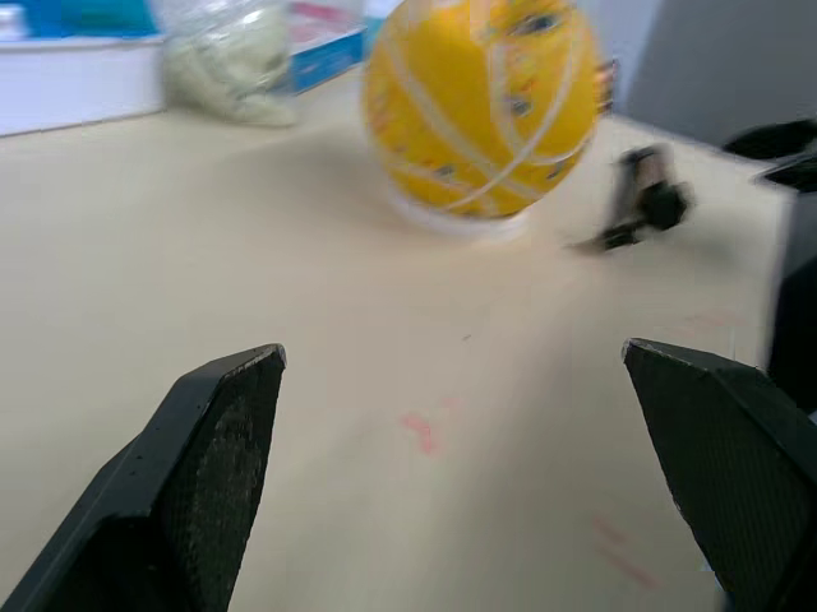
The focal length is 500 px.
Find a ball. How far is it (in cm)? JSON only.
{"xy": [480, 88], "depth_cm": 28.2}
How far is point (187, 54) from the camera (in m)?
0.446
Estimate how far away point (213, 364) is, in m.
0.082
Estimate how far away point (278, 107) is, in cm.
47.9
